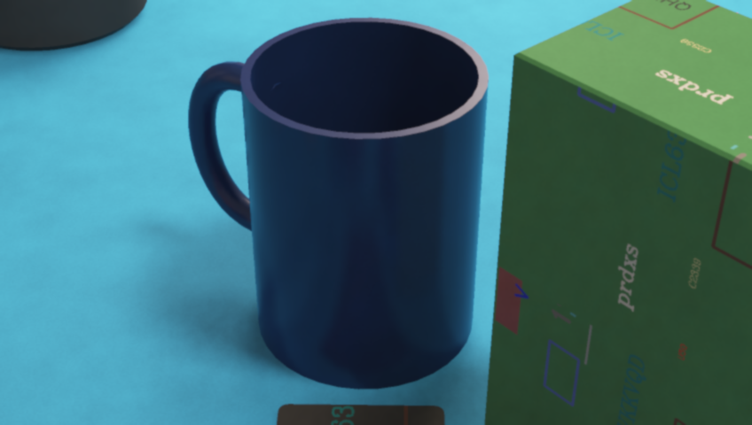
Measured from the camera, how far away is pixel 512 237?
11.89 inches

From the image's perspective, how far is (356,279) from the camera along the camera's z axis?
36.4 cm

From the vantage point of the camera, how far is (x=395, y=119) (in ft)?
1.36

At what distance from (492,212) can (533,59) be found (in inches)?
8.09

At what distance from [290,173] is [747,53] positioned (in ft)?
0.45

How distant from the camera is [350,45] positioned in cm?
39.9

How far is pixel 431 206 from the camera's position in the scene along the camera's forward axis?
0.35 m

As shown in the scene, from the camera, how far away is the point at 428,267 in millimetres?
369

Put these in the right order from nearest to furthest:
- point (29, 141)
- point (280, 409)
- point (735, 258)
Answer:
point (735, 258)
point (280, 409)
point (29, 141)

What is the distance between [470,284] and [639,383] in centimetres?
11.5

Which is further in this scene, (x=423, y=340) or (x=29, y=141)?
(x=29, y=141)

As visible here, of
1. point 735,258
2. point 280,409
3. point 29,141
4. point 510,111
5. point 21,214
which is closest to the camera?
point 735,258

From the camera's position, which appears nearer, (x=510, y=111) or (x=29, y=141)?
(x=510, y=111)

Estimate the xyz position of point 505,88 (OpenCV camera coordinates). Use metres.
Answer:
(0.061, -0.059, 0.555)

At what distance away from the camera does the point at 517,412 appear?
331mm

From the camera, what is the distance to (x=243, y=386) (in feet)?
1.29

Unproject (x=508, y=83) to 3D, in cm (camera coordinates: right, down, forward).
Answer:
(6.3, -6.1, 55.9)

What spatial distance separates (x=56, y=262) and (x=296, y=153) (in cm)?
14.7

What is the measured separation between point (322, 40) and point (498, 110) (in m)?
0.16

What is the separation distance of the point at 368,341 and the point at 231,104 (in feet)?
0.65

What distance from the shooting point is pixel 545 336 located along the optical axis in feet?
1.01

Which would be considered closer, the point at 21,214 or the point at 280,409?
the point at 280,409

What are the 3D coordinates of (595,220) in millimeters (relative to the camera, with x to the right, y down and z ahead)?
(51, 2, 276)
